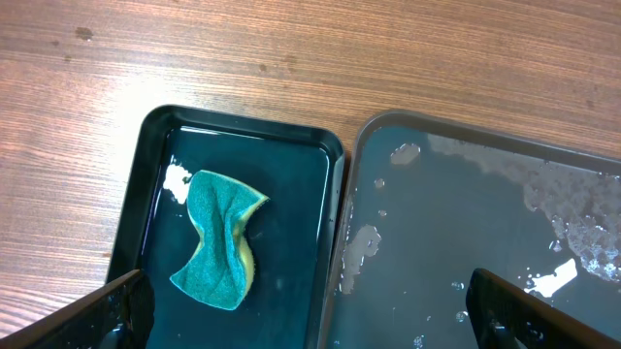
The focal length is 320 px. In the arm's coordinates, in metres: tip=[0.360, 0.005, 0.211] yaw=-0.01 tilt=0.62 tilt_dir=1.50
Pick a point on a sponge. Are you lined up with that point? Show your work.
Sponge: at (214, 277)
Where the gripper would land if it went straight down: (300, 244)
Error right in the picture ~ -0.075 m
Error up in the picture ~ -0.028 m
Picture right, in the arm's axes = (cos(yaw), sin(yaw)) = (cos(-0.01), sin(-0.01)) = (1.000, -0.010)
Picture up, in the arm's axes = (-sin(yaw), cos(yaw)) = (0.010, 1.000)
Move = error right * picture right + error up * picture up = -0.075 * (1.000, -0.010) + (-0.028) * (0.010, 1.000) = (-0.075, -0.027) m
Goal = tip + move = (0.360, 0.005) + (-0.075, -0.027) = (0.285, -0.022) m
Length of the move = sqrt((-0.075)**2 + (-0.027)**2) = 0.080 m
Lined up (within 0.02 m)? 0.080 >= 0.02, so no
